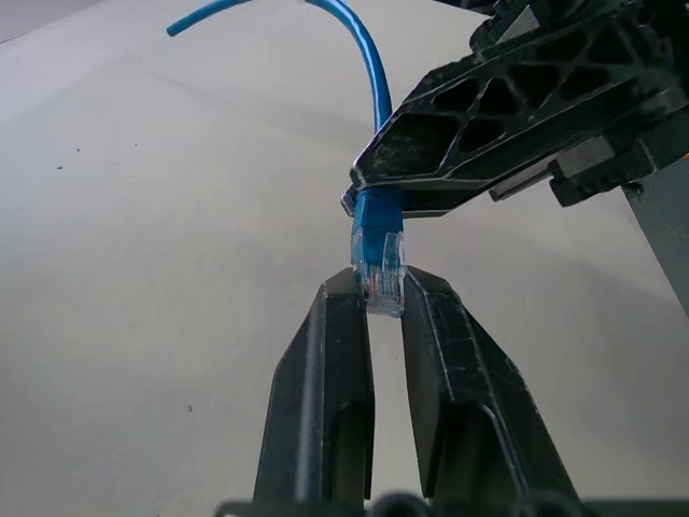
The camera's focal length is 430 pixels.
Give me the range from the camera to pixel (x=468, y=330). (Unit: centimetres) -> 7.1cm.
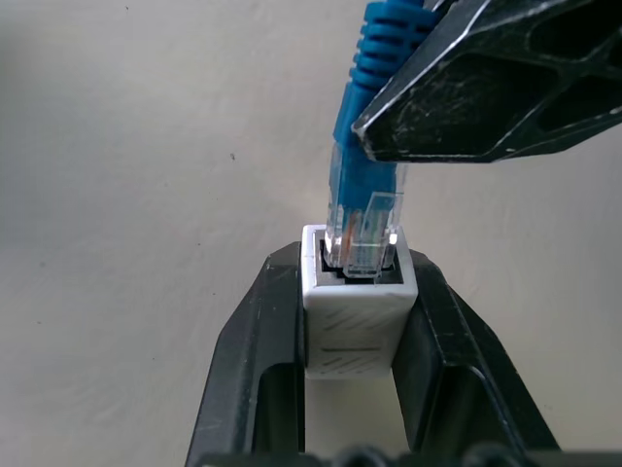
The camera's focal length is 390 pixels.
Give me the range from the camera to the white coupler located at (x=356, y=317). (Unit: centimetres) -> 7.2cm.
